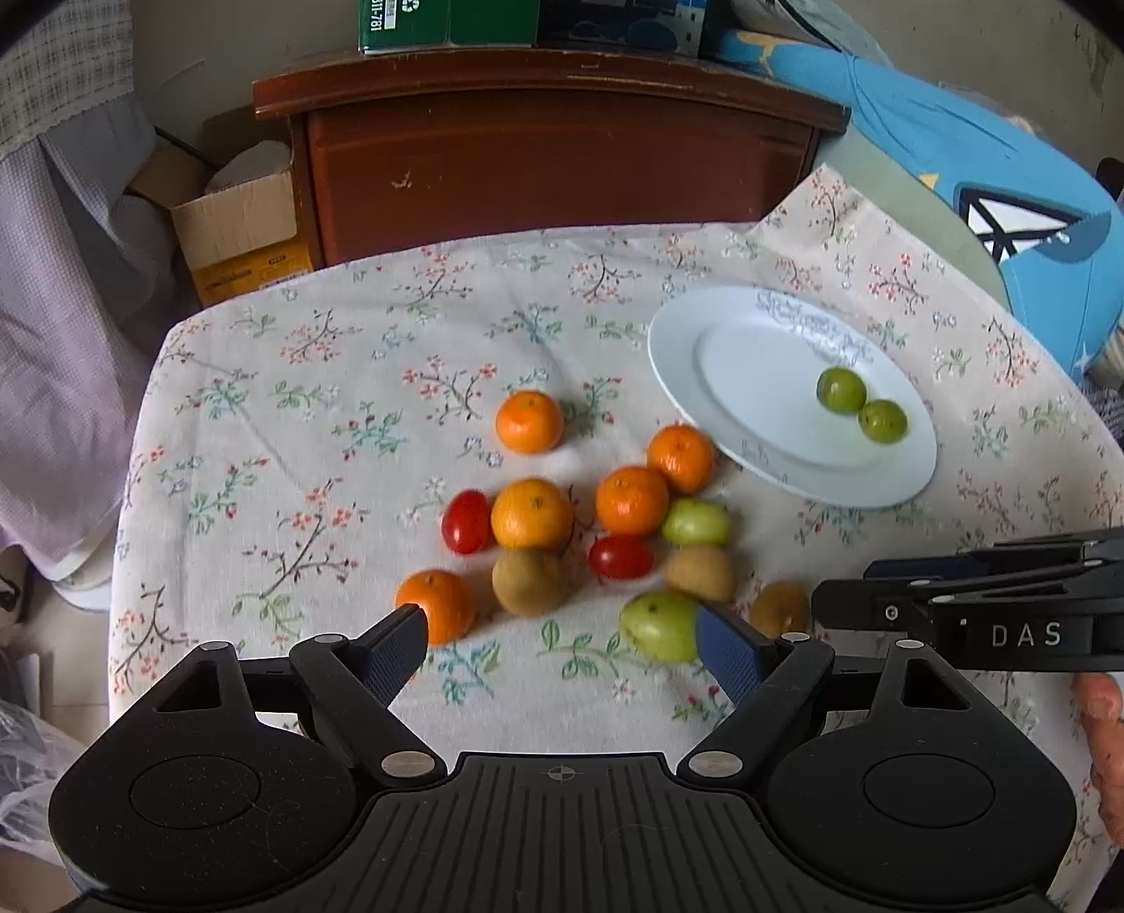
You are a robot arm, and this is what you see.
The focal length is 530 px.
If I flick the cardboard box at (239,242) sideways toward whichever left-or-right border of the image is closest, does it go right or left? left
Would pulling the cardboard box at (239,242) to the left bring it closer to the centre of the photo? no
